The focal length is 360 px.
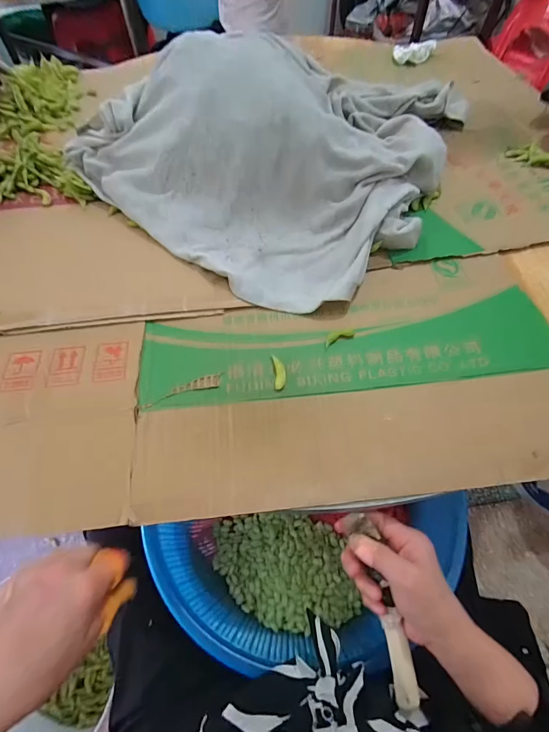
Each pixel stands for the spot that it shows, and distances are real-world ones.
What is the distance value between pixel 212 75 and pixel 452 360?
0.470 metres

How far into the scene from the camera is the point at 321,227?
0.535 m

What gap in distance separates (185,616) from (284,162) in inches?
22.86

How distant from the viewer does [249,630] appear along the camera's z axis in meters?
0.460

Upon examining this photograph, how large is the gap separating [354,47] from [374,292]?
77.2cm

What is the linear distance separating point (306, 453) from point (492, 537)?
0.955m

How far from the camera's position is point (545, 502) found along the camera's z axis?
1024 millimetres

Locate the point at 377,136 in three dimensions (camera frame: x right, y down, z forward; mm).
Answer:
(159, -354, 563)

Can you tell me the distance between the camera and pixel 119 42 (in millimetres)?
2000

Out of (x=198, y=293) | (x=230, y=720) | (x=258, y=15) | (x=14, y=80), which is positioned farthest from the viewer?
(x=258, y=15)

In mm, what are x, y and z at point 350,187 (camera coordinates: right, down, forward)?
(108, -254, 518)

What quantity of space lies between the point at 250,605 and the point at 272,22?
190.8 cm

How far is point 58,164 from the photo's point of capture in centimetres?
61.3

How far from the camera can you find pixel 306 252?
1.693ft

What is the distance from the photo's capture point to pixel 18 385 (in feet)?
1.364

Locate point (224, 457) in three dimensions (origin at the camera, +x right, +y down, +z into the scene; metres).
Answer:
(-0.052, 0.093, 0.372)

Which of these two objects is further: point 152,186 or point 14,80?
point 14,80

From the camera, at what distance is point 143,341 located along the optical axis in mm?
447

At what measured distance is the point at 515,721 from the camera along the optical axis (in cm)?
28.9

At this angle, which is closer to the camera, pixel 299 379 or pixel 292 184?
pixel 299 379

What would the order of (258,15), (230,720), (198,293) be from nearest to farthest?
(230,720), (198,293), (258,15)

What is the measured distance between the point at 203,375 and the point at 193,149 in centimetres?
31.9

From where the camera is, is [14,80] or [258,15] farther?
[258,15]
